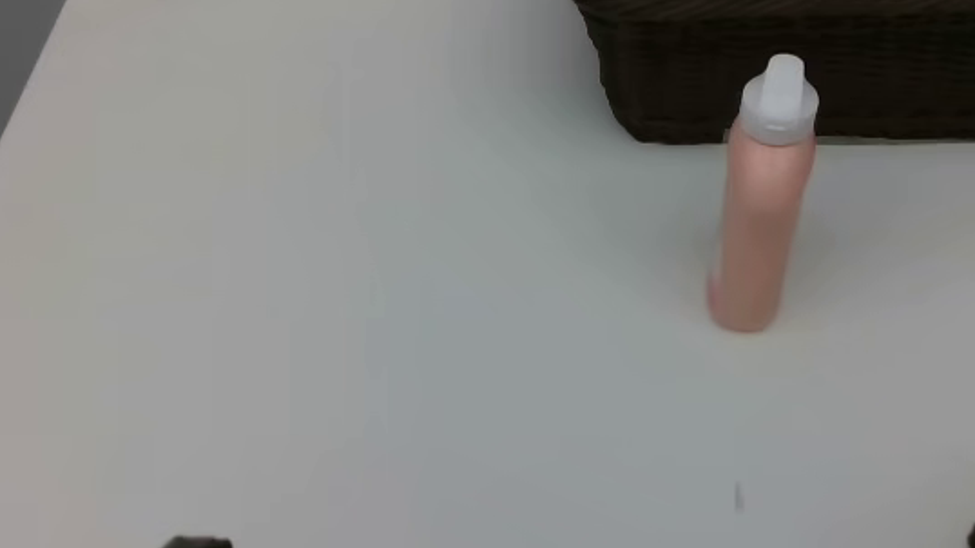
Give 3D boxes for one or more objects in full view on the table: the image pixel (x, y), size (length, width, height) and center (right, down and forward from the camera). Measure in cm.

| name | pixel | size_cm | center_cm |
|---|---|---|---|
| pink bottle | [771, 146] | [3.0, 2.8, 12.0] | [10.5, -2.3, 42.2] |

